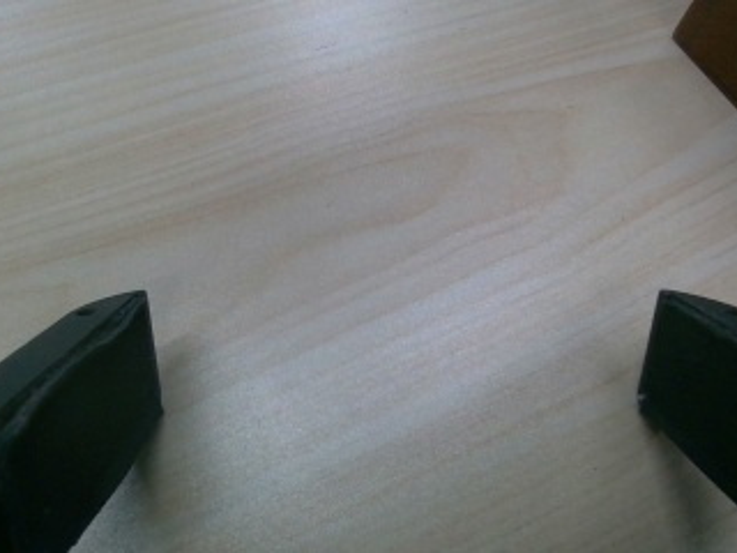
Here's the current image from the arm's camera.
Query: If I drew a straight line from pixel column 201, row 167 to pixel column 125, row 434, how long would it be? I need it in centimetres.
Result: Around 7.5 cm
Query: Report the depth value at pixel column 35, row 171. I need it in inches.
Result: Around 4.8 in
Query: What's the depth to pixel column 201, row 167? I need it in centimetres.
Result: Around 12.6 cm
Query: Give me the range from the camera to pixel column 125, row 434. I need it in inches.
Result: Around 2.8 in
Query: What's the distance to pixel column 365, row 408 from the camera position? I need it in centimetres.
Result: Around 10.1 cm
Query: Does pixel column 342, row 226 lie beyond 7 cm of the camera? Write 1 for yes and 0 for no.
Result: 1
